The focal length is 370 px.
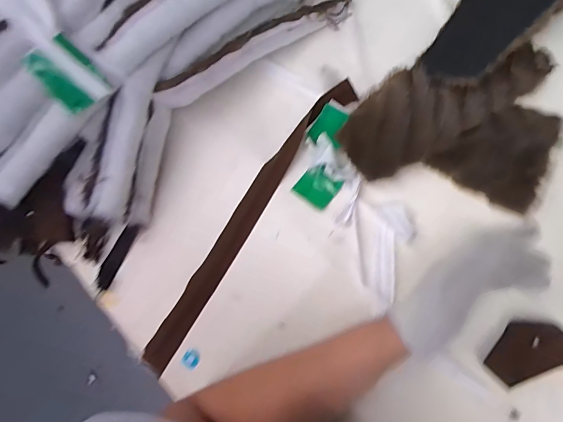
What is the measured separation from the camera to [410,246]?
0.400 metres

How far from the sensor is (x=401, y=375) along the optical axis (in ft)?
1.189

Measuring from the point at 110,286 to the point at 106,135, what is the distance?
0.169m

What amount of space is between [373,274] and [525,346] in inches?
6.54

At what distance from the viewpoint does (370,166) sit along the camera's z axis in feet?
1.342

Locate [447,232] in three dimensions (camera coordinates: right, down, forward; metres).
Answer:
(0.187, 0.024, 0.399)

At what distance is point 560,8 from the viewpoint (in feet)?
1.337

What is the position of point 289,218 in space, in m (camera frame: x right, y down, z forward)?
(0.010, 0.009, 0.426)

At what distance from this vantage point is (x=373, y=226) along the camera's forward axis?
410mm

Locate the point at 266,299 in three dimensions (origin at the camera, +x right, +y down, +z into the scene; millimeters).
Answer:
(-15, 97, 408)

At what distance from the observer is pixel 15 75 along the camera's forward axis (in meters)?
0.361

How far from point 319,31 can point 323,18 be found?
0.016m

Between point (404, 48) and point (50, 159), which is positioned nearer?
point (50, 159)

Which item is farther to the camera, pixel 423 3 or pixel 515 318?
pixel 423 3

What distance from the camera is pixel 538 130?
394 millimetres

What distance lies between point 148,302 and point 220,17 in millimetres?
322

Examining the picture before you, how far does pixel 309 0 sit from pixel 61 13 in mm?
282

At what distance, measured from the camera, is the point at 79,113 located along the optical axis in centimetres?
37.3

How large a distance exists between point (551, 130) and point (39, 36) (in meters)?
0.523

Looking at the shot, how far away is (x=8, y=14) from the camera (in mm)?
343
